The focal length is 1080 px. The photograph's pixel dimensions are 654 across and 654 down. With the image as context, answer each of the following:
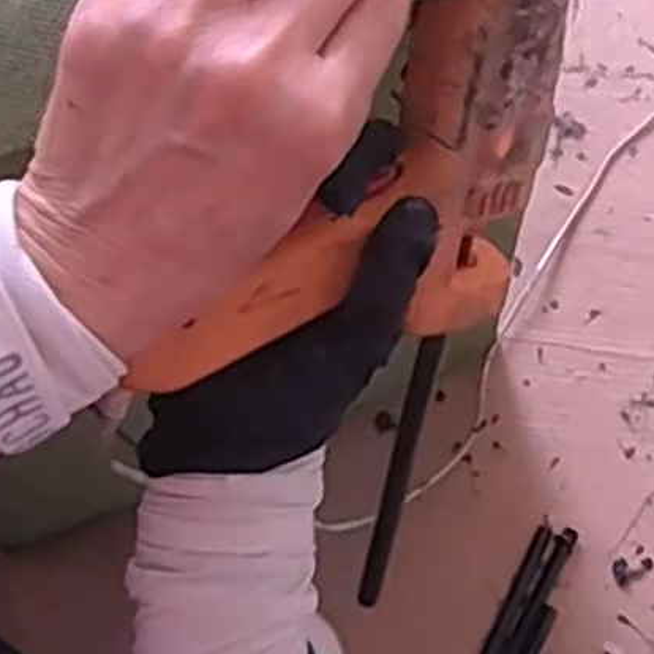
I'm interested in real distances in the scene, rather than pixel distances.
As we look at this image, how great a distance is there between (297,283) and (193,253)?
3.72 inches

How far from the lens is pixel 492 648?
0.776m

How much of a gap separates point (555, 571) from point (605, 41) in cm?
45.4

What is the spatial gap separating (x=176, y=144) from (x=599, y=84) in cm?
71.7

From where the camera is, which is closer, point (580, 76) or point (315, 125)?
point (315, 125)

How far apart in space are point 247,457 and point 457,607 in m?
0.432

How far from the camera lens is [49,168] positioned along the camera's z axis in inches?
11.09

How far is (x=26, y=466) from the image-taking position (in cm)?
81.1

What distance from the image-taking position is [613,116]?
2.940ft

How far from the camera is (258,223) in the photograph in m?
0.278

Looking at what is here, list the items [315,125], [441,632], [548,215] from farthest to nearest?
[548,215] > [441,632] > [315,125]

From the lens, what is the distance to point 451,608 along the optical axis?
78.3cm

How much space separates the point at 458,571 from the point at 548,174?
33.0 centimetres

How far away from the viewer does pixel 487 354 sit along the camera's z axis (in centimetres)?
83.0

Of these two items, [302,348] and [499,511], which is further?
[499,511]

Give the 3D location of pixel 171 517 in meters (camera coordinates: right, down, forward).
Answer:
(-0.055, 0.068, 0.407)

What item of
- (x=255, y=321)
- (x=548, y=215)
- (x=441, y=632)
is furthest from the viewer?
(x=548, y=215)

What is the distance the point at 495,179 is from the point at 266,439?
124 mm

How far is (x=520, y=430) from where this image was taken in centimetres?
82.5

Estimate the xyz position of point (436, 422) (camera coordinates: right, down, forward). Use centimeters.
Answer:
(8.4, 7.1, 82.1)

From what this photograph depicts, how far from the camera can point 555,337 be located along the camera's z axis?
846mm

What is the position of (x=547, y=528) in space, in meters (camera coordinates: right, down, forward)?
(0.163, 0.148, 0.799)

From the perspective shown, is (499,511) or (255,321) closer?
(255,321)
